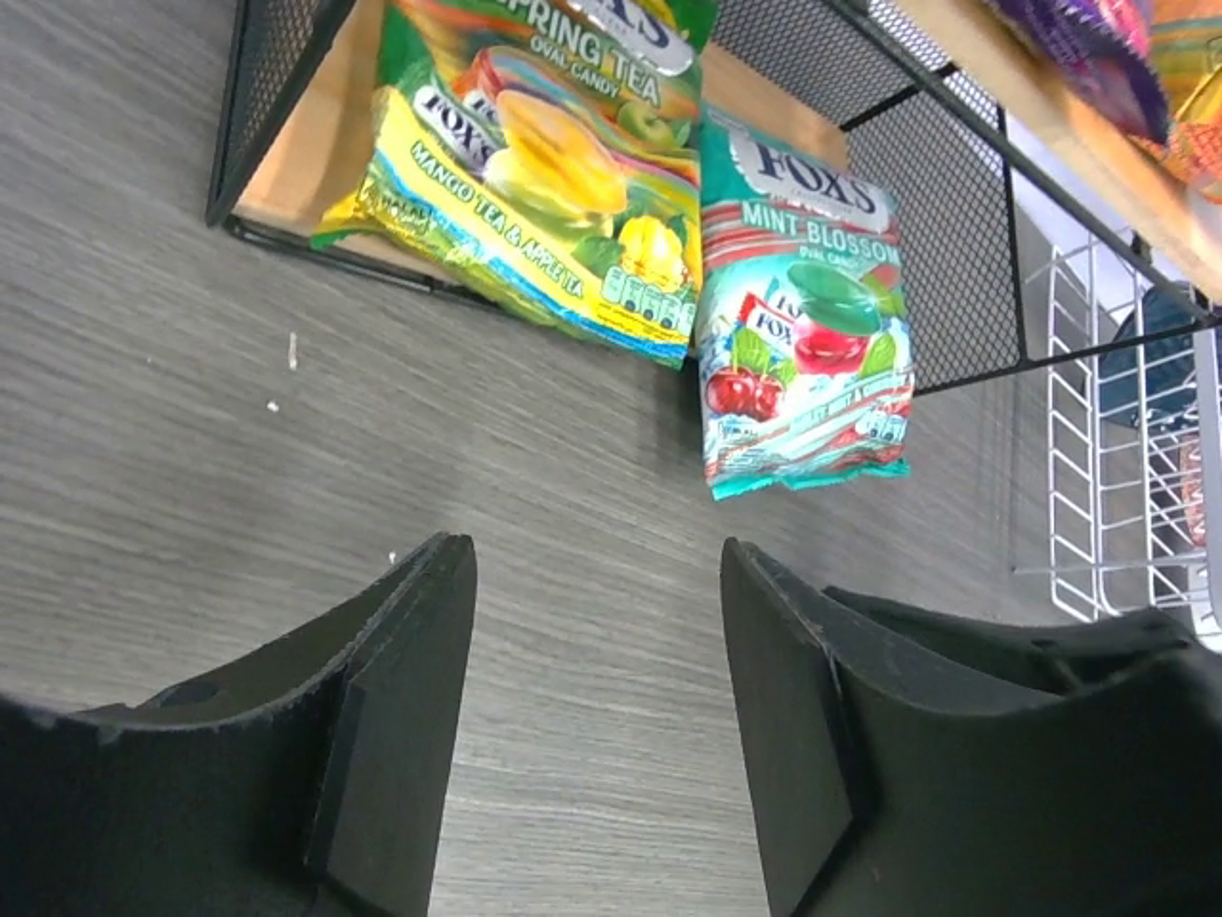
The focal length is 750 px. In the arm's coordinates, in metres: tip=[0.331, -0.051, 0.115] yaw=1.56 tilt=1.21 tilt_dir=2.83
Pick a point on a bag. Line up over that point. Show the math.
Bag: at (804, 348)
Where the gripper would land: (391, 583)
Error right in the image ≈ 0.144 m
Error up in the image ≈ 0.096 m
Image right, in the arm's axes = (cos(yaw), sin(yaw)) = (cos(1.56), sin(1.56)) = (0.011, 1.000)
Image up, in the arm's axes = (-sin(yaw), cos(yaw)) = (-1.000, 0.011)
Move = error right × image right + error up × image up = 0.144 × (0.011, 1.000) + 0.096 × (-1.000, 0.011) = (-0.094, 0.145) m
Goal = tip + move = (0.331, -0.051) + (-0.094, 0.145) = (0.237, 0.094) m
Length of the move = √((-0.094)² + 0.145²) = 0.173 m
Lined up to begin with (within 0.02 m)? 0.173 ≥ 0.02, so no
